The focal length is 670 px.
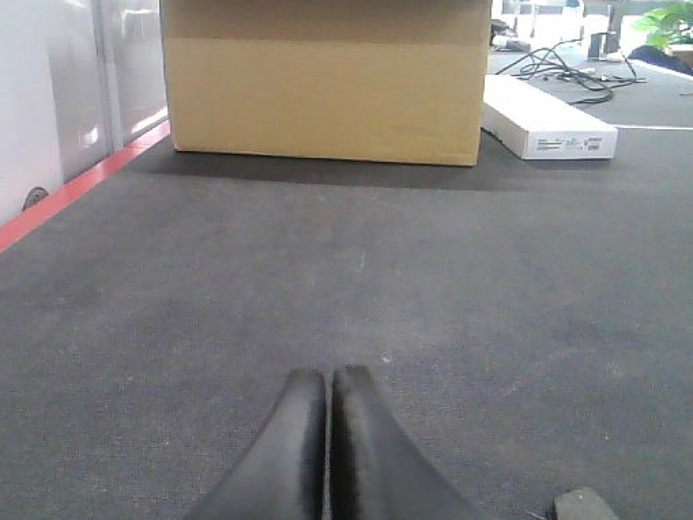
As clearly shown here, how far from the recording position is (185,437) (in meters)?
0.395

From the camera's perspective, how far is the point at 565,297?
58.3 cm

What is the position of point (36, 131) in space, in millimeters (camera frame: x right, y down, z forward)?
(-386, -160, 826)

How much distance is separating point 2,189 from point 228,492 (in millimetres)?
774

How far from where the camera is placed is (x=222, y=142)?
39.25 inches

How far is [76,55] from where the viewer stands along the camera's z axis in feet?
3.074

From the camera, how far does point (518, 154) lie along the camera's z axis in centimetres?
104.2

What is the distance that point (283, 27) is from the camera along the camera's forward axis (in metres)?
0.918

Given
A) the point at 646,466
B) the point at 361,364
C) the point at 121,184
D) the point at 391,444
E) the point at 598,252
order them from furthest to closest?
the point at 121,184 → the point at 598,252 → the point at 361,364 → the point at 646,466 → the point at 391,444

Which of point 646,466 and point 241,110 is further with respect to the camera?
point 241,110

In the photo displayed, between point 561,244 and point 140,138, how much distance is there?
79.4 centimetres

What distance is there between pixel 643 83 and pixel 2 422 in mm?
1812

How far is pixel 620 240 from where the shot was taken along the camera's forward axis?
717 millimetres

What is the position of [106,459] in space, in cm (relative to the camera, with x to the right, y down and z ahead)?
(-13.4, 11.2, 37.8)

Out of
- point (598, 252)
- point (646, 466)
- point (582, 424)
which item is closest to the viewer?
point (646, 466)

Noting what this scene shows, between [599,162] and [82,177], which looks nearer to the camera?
[82,177]

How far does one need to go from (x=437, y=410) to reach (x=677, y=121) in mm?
1127

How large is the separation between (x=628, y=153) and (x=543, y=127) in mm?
158

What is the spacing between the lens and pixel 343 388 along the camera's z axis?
0.366 feet

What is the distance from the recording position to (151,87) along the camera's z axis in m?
1.256

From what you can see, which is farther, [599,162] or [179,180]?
[599,162]

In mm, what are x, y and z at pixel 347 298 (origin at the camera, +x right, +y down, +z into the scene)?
(1, 33, 569)

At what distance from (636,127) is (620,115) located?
0.136m
